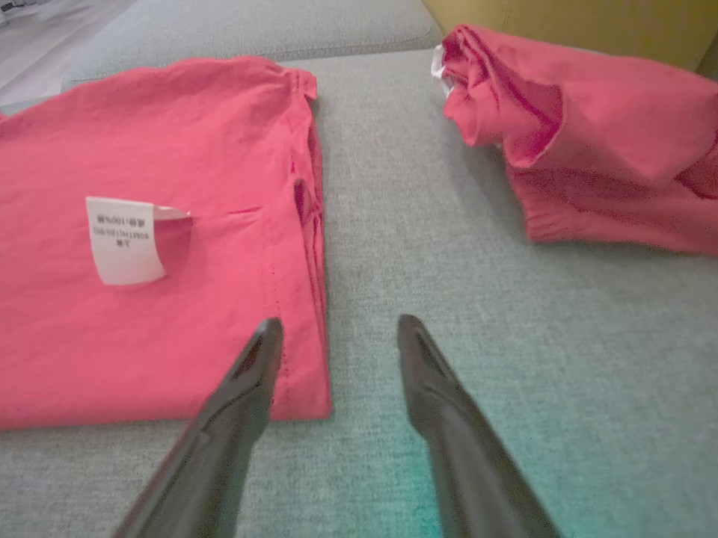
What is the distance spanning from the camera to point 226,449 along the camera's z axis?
0.070 m

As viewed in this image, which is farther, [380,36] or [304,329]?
[380,36]

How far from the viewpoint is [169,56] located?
0.473 m

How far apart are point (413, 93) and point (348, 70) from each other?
72mm

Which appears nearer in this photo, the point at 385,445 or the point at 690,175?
the point at 385,445

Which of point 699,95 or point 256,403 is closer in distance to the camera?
point 256,403

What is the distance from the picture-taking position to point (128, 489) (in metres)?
0.099

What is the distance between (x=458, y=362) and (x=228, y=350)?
78 mm

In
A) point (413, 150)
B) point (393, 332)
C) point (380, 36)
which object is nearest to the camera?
point (393, 332)

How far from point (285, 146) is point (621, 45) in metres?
0.481

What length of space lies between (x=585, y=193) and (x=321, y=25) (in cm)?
46.5

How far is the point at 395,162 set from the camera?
19.9cm

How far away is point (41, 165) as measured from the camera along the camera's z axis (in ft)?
0.667

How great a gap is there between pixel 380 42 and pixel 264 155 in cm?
36.6

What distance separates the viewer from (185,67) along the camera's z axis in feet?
0.753

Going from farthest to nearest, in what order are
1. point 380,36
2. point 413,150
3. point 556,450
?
1. point 380,36
2. point 413,150
3. point 556,450

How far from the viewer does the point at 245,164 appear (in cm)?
19.6

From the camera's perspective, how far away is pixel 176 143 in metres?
0.212

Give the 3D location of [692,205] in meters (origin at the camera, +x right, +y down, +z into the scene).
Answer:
(0.125, -0.024, 0.144)

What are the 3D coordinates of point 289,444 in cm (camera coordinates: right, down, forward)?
(-2.1, 5.4, 10.8)

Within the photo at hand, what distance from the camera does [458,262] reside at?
152 mm

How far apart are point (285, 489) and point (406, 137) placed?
7.28 inches

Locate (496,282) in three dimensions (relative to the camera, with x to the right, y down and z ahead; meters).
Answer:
(0.053, 0.005, 0.146)
